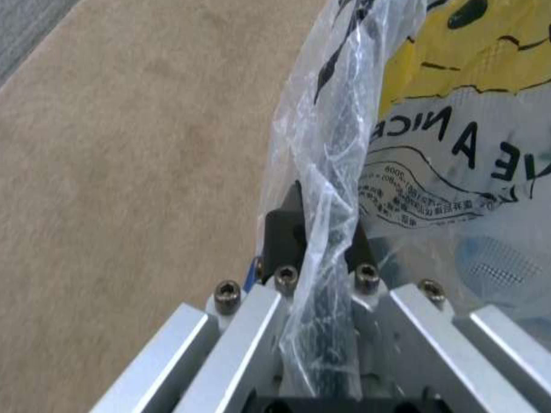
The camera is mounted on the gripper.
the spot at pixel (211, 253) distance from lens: 18.3 in
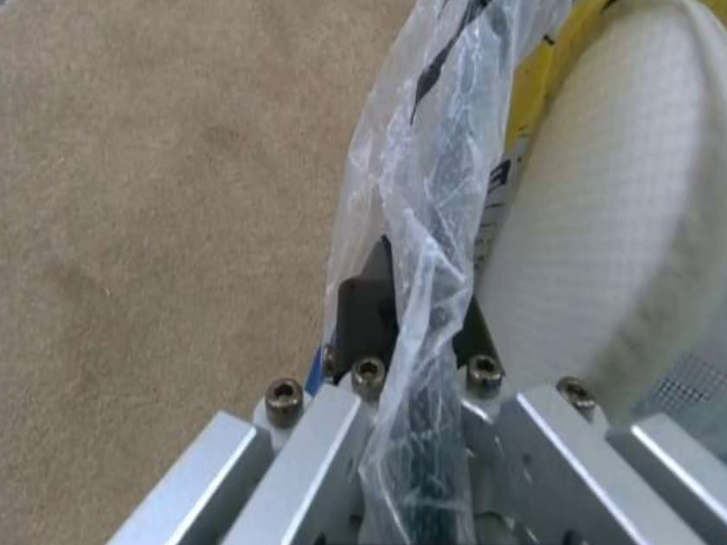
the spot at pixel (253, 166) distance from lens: 20.9 in
